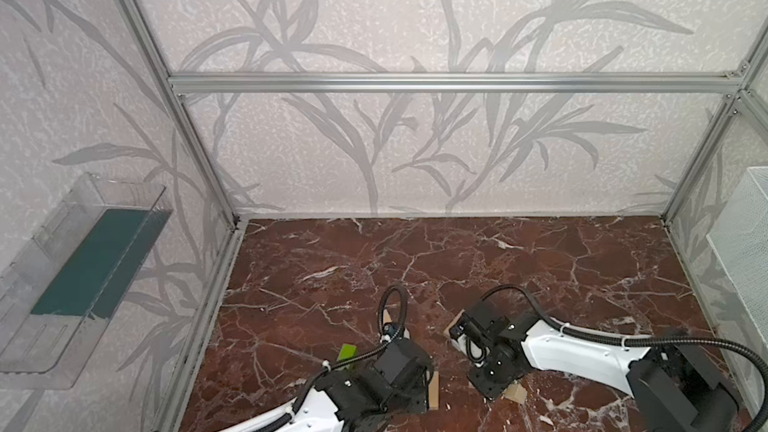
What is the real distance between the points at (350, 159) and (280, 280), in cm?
34.2
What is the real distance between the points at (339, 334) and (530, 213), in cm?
60.8
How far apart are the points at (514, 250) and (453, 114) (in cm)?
36.8
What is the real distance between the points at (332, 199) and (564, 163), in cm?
61.4
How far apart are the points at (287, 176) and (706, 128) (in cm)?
102.3
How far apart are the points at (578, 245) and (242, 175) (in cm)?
87.7
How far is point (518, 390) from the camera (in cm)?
91.6
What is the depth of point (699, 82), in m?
0.961
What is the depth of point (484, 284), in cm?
110.1
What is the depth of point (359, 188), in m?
1.221
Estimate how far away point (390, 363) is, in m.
0.635
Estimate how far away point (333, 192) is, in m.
1.224
